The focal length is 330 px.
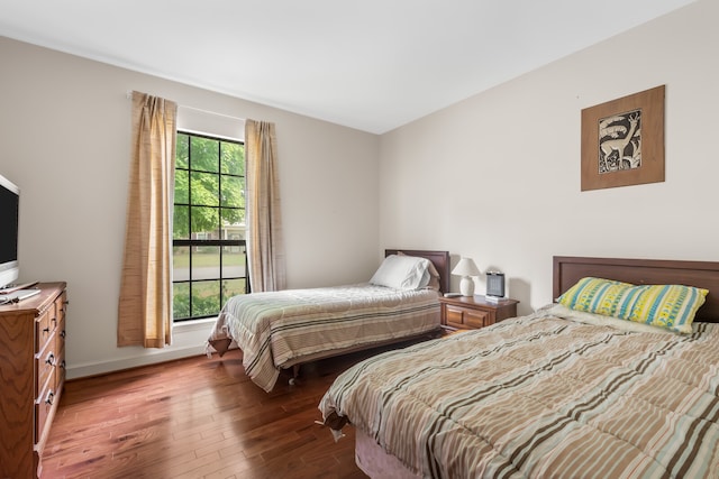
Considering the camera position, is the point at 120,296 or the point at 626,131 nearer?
the point at 626,131

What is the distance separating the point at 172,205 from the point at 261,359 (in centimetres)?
175

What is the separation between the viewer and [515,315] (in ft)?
9.76

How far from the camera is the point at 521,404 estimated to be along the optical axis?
1.05 meters

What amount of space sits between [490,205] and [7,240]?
3.79 m

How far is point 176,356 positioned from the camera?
3.22 meters

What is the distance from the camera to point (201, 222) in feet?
11.5

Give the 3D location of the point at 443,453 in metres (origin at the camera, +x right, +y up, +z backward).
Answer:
(0.24, -0.63, -0.95)

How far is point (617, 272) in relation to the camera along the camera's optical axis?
2383 millimetres

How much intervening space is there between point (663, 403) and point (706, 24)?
2478 mm

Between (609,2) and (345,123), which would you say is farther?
(345,123)

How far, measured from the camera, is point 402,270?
376cm

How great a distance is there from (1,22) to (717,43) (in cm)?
484

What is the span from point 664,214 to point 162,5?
3654 mm

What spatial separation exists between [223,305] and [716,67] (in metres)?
4.43

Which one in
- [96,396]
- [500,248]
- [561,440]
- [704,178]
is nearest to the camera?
[561,440]

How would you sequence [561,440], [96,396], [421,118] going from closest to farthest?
[561,440]
[96,396]
[421,118]

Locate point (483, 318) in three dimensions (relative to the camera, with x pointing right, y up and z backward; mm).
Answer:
(1057, -669, -2773)

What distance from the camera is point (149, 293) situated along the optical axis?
2963 millimetres

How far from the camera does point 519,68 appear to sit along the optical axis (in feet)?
9.66

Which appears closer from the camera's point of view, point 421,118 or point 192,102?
point 192,102

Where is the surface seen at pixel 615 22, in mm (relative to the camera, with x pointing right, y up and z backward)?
(1809, 1535, -2307)

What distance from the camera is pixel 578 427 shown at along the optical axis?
0.91 meters
